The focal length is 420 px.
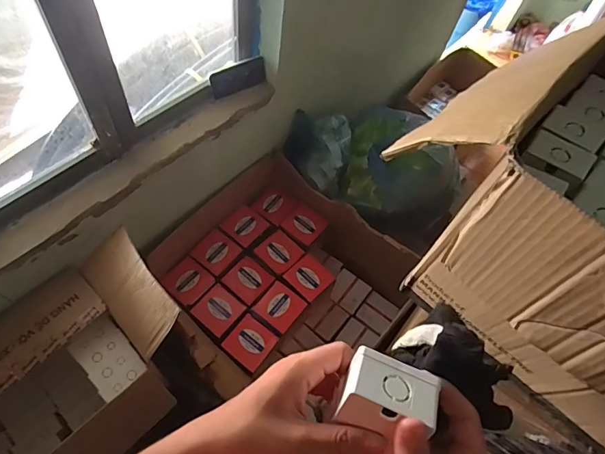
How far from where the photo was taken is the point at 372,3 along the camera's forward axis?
126.9cm

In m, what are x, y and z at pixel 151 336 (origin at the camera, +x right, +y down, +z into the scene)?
(-0.302, 0.218, 0.819)

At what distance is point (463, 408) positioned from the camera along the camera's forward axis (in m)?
0.33

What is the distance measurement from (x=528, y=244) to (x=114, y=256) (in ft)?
2.56

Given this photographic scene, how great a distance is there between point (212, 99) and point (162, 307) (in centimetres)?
55.2

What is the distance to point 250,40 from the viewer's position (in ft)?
3.42

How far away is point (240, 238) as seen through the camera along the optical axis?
1.31 meters

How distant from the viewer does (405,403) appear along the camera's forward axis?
30.1 cm

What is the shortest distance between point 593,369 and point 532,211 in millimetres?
159

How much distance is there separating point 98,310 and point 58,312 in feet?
0.28

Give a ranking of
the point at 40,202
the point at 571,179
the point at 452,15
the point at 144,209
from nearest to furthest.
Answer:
the point at 571,179
the point at 40,202
the point at 144,209
the point at 452,15

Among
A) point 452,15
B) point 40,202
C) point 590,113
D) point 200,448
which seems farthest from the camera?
point 452,15

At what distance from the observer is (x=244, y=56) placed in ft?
3.48

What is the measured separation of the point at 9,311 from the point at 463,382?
2.978ft

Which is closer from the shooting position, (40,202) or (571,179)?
(571,179)

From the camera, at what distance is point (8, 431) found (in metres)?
0.89

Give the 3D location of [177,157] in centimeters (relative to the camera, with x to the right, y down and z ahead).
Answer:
(-29.9, -16.5, 98.4)

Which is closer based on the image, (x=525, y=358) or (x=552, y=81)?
(x=552, y=81)

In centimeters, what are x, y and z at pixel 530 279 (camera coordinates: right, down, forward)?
(19.8, 4.6, 38.7)

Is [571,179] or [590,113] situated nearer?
[571,179]

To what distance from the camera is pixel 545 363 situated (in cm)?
48.2

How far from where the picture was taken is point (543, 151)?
0.47 m

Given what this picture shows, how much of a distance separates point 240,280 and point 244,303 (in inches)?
2.82
